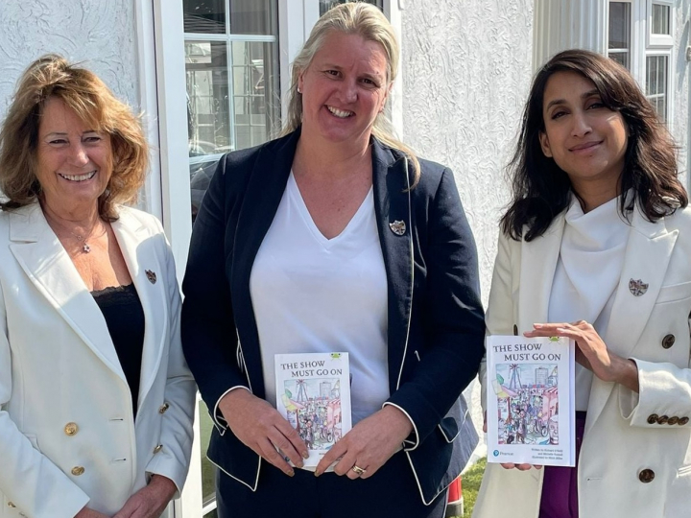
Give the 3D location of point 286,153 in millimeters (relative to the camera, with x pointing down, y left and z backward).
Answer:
(-293, 165, -2648)

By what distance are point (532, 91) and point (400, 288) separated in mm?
674

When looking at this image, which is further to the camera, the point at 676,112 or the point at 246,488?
the point at 676,112

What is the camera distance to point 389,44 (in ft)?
8.29

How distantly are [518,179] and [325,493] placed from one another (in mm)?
1031

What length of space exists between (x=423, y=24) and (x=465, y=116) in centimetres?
77

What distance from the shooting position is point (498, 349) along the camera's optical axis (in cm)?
237

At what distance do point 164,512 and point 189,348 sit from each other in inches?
34.1

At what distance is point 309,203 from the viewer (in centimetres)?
257

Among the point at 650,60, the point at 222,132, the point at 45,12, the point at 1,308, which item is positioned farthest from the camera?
the point at 650,60

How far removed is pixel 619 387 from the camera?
2408 mm

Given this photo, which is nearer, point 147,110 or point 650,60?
point 147,110

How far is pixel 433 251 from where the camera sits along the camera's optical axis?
8.33ft

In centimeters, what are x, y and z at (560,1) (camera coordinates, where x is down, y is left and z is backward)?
(-118, -98, -435)

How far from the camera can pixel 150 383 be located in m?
2.50

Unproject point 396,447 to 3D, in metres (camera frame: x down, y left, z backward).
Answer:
(0.48, -0.13, -2.41)

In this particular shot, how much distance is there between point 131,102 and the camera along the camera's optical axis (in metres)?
3.55

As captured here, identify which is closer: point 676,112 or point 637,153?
point 637,153

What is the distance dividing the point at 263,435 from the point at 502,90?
14.8 ft

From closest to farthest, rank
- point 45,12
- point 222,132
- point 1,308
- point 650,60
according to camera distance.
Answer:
point 1,308, point 45,12, point 222,132, point 650,60

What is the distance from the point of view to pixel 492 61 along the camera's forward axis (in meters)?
6.30

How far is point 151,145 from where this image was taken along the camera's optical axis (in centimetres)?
357

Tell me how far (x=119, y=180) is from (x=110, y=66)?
36.4 inches
